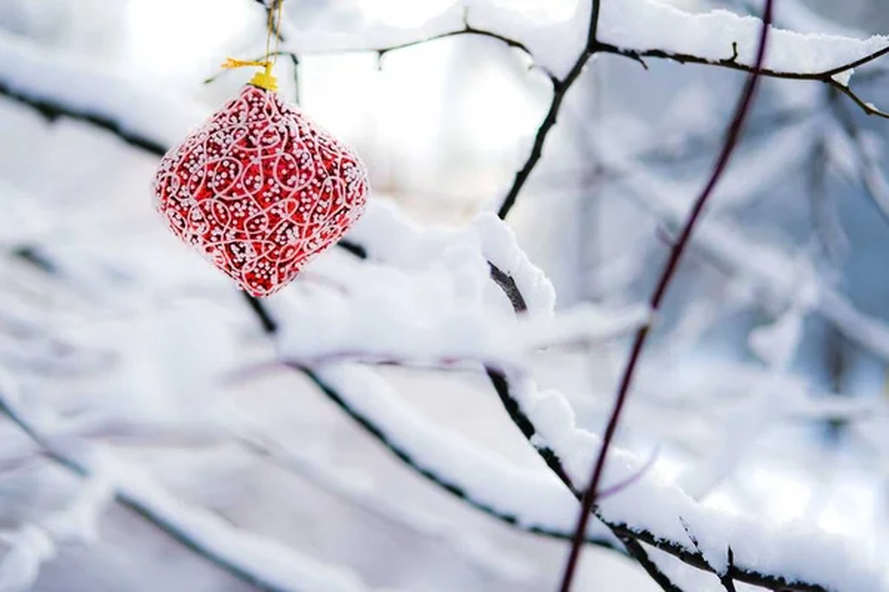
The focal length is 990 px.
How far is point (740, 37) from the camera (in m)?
0.370
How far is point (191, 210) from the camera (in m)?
0.373
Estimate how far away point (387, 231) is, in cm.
46.1
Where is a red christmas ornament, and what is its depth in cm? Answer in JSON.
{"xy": [260, 190], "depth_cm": 36.5}
